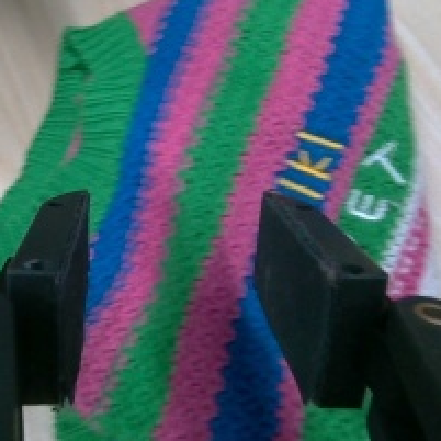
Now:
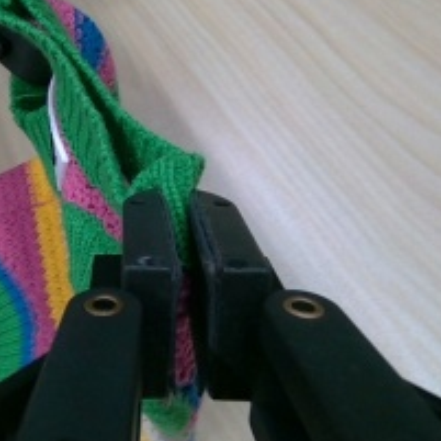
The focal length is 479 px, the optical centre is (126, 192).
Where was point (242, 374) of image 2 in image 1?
on the gripper
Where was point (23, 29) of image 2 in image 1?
moved
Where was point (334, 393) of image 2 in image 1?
on the gripper
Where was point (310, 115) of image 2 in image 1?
out of view
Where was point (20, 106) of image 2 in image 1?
moved
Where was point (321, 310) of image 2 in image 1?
on the gripper
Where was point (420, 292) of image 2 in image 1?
out of view
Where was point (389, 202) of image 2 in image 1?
out of view
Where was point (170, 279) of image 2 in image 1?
on the gripper
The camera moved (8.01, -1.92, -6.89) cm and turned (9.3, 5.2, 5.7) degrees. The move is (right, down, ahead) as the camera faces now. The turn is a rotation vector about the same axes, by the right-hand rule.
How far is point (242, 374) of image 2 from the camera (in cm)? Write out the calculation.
In image 1: it moves with the camera, so can't triangulate
Estimated depth: about 7.7 cm
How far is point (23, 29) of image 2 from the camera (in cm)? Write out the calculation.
In image 1: it moved, so can't triangulate
Estimated depth: about 16.5 cm
